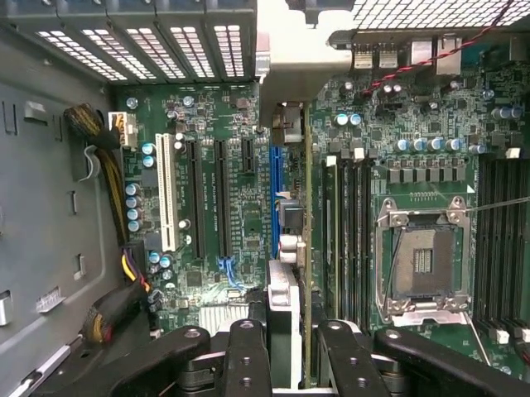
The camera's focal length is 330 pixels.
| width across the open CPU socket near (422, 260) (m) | 0.077 |
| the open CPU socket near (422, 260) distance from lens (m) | 0.259 |
